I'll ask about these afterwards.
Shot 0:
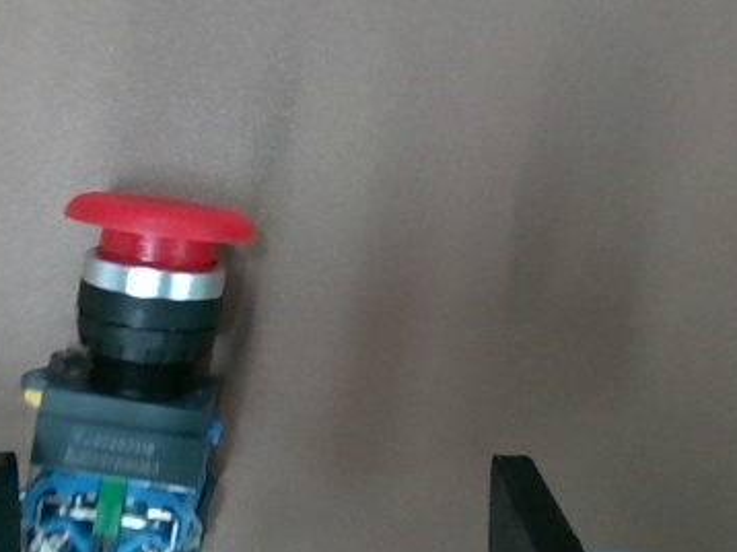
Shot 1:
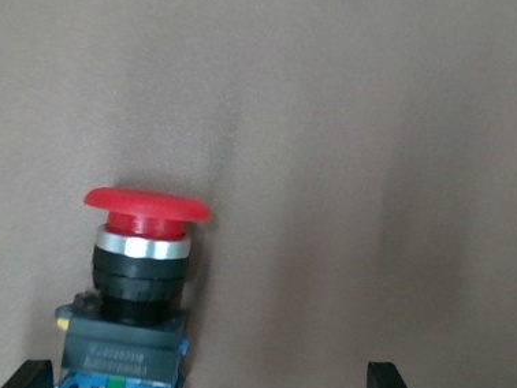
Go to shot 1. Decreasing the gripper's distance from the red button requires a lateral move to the left.
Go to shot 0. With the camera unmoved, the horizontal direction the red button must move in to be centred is right.
